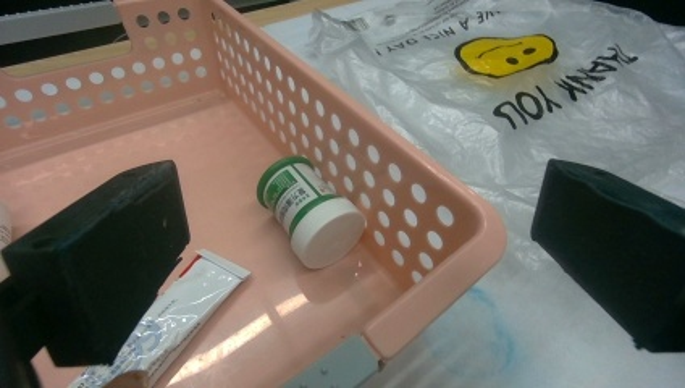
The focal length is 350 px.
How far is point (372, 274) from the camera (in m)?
0.196
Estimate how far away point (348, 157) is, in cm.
18.2
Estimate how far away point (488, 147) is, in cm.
27.3
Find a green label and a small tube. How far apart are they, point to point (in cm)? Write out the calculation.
Green label: at (289, 198), depth ~ 18.7 cm
Small tube: at (173, 319), depth ~ 16.8 cm
Difference in the image plane ~ 7.9 cm
Depth difference = 18.7 - 16.8 = 1.9 cm
Straight-line distance = sqrt(difference in the image plane**2 + depth difference**2) = sqrt(7.9**2 + 1.9**2) = 8.1 cm
